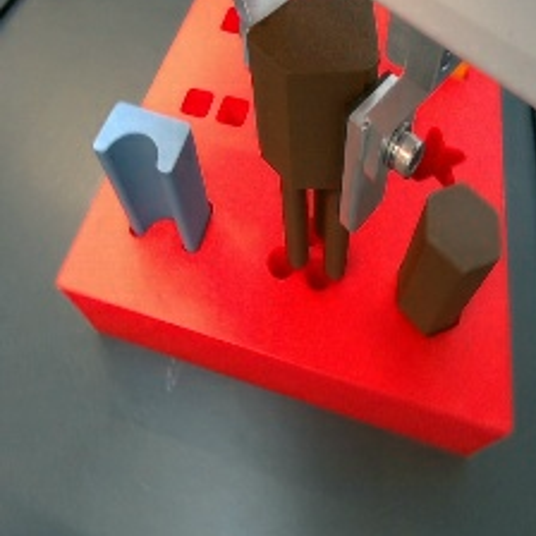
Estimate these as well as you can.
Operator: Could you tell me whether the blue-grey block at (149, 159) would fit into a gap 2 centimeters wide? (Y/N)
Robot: N
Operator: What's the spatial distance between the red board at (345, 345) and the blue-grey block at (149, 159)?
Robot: approximately 12 centimeters
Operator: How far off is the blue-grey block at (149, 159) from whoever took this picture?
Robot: approximately 18 centimeters
